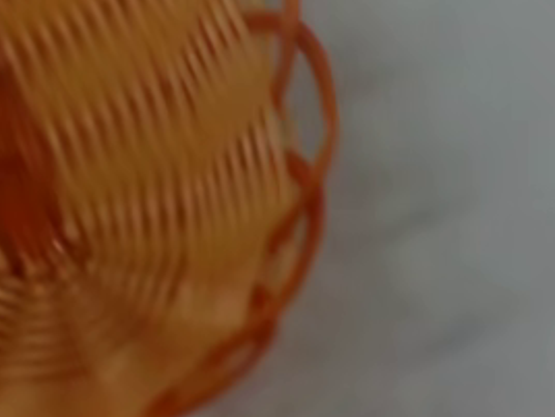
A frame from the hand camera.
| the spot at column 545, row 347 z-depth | 24.8 centimeters. |
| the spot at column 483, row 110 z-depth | 26.9 centimeters. |
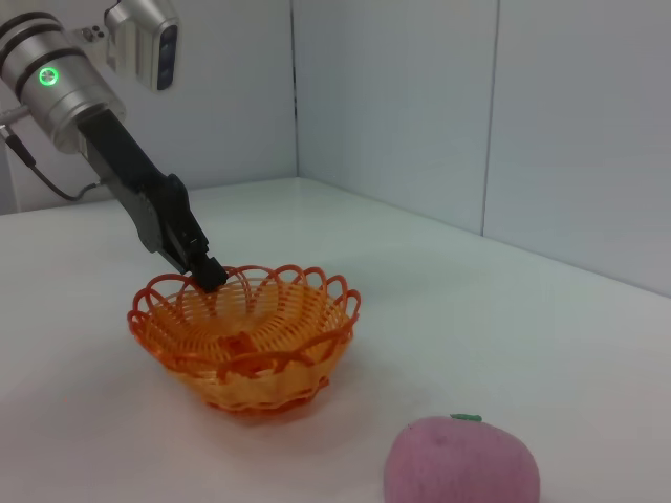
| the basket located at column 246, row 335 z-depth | 42.3 centimeters. |
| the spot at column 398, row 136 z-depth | 77.1 centimeters. |
